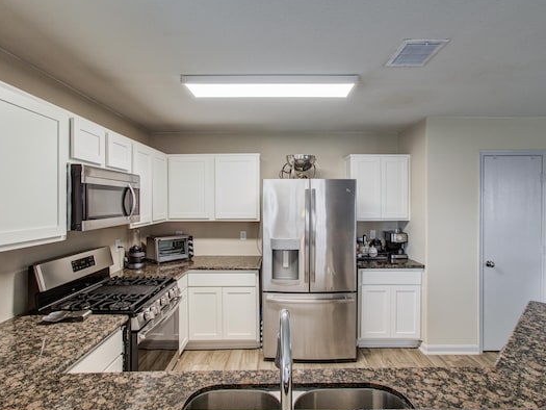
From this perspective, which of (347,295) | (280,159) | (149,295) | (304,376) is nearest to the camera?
(304,376)

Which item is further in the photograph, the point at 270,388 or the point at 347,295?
the point at 347,295

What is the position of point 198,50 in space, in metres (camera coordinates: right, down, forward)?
(-0.45, -0.94, 1.65)

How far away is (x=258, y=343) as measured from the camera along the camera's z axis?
3.03 m

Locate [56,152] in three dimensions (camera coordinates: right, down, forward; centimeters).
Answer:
(-124, -30, 159)

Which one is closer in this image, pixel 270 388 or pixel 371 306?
pixel 270 388

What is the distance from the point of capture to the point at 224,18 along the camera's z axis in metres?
1.35

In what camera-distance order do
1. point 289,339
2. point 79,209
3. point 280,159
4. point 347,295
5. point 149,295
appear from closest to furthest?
point 289,339 < point 79,209 < point 149,295 < point 347,295 < point 280,159

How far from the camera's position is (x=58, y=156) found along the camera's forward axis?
160 cm

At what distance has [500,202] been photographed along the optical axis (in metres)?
2.91

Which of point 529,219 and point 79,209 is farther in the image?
point 529,219

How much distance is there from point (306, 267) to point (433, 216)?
151cm

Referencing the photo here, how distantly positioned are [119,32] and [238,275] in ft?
7.73

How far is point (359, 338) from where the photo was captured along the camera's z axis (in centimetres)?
306

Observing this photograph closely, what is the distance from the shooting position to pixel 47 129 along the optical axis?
59.8 inches

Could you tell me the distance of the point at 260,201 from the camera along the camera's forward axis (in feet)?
11.3

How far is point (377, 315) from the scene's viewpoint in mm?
3041

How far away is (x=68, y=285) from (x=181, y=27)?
1983 mm

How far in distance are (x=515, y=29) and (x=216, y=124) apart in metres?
2.72

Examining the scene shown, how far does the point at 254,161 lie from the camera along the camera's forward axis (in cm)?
332

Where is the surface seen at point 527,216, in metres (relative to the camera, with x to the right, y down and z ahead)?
(2.79, 0.13, 2.88)

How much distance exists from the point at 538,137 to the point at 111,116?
4.56m

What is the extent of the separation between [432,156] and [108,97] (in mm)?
3284
